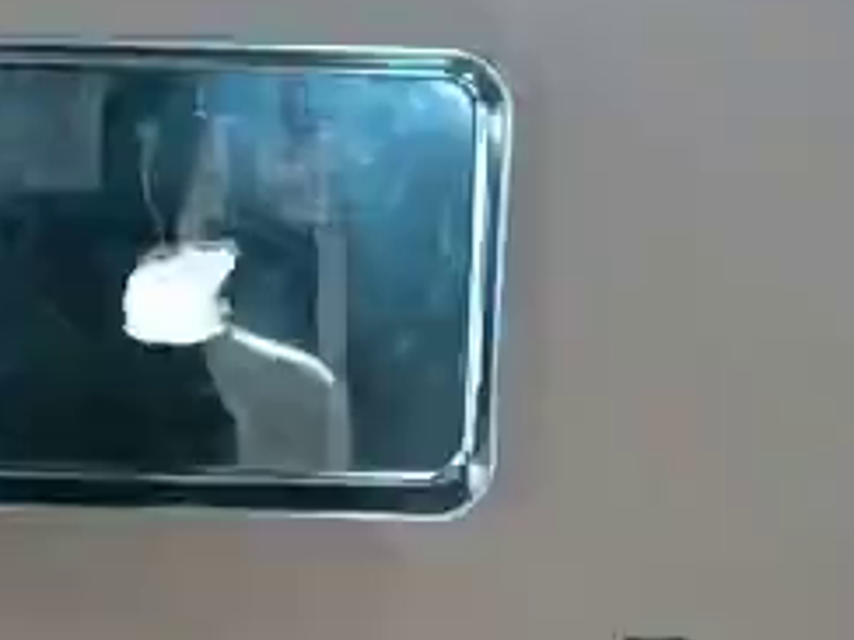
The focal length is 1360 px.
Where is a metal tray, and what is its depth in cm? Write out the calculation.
Position in the image: (194, 281)
Edges: (184, 504), (195, 43)
Apparent size = √((195 − 184)² + (504 − 43)²) = 461 px
Real size ≈ 20.4 cm
Depth = focal length × real size ÷ apparent size = 1360 × 20.4 ÷ 461 = 60.2 cm
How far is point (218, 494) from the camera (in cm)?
60.1
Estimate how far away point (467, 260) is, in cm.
59.0
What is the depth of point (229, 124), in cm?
58.1
